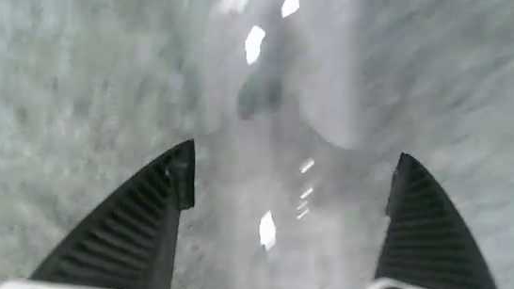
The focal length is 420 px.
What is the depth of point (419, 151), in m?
0.15
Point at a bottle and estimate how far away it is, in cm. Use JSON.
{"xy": [278, 8], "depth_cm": 13.4}
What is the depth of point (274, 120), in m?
0.14
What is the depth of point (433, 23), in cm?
13.8
